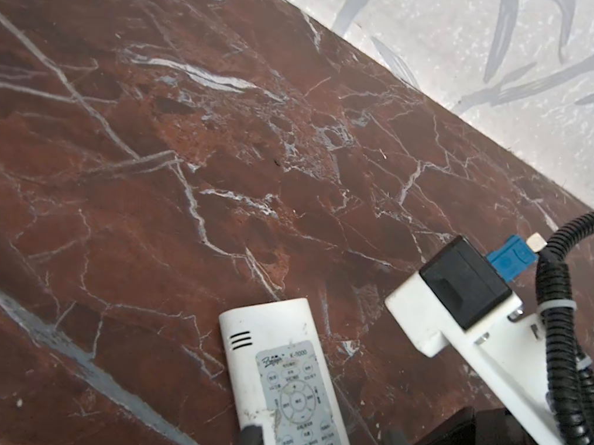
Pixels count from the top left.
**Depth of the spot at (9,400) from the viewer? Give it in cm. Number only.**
17.4

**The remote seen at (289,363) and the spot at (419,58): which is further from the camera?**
spot at (419,58)

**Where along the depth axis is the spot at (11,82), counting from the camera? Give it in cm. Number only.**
24.9

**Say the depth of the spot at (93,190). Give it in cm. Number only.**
23.7

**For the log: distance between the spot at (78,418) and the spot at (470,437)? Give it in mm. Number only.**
182

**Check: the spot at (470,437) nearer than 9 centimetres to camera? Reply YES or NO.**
NO.

